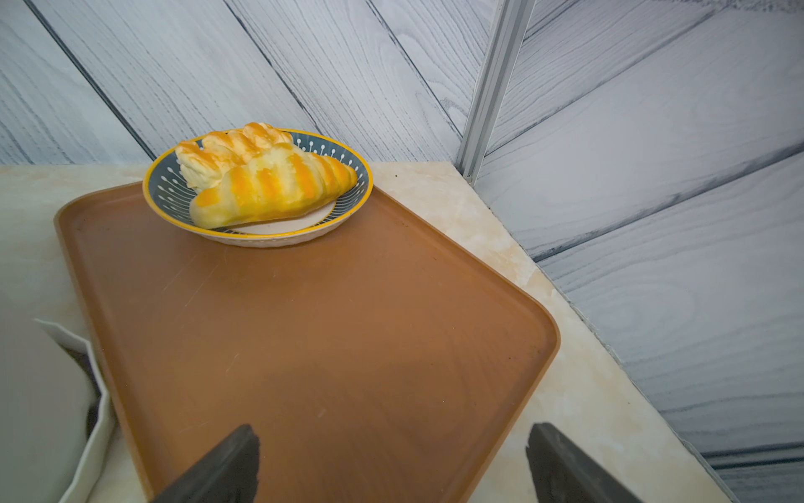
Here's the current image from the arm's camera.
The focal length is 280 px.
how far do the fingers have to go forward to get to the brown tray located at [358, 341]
Roughly 99 mm

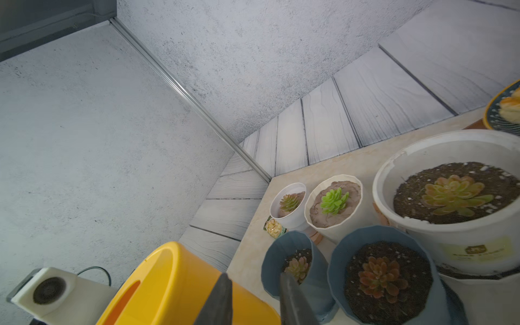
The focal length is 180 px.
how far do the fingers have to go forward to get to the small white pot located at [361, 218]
Roughly 205 mm

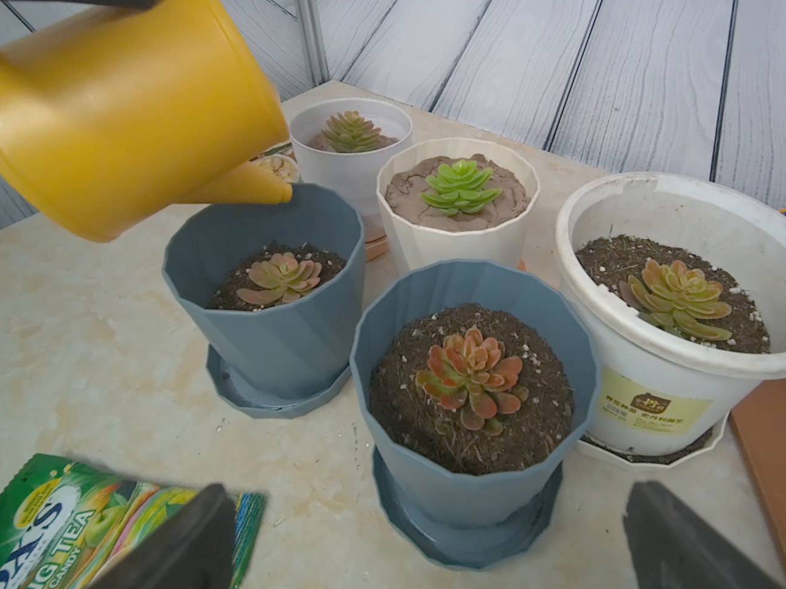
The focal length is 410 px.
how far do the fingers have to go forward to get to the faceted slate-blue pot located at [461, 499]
Roughly 66 mm

